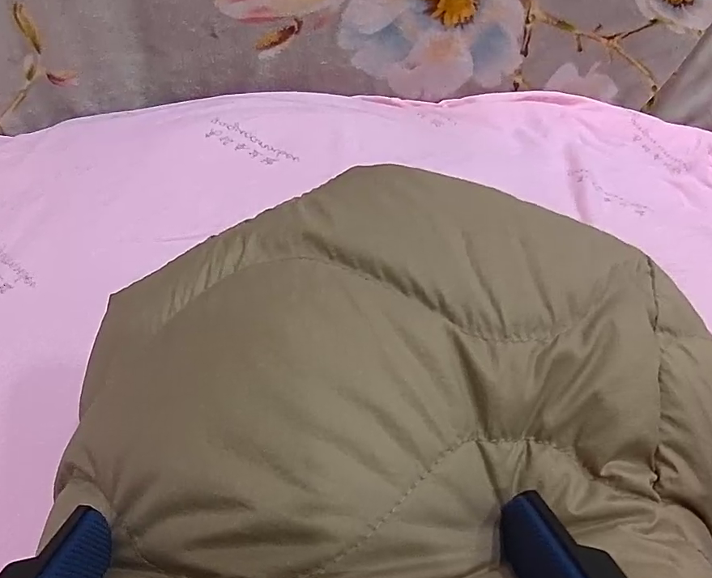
If you stretched a string from point (38, 398) straight to point (205, 567), how long would it be?
18.5 centimeters

Camera-to-point (205, 567) range?
8.7 centimeters

camera distance: point (586, 265) less than point (38, 398)?
yes

how about point (155, 485), is it farther than 17 centimeters from the camera
no

How far back from the lens is point (138, 216)?
35.0 centimeters

Let me know the depth of point (646, 535).
9.8 centimeters

Using depth, how far is point (155, 485) from point (586, 265)?
12.7 centimeters

dist point (274, 461) to point (646, 535)?
9.4 centimeters

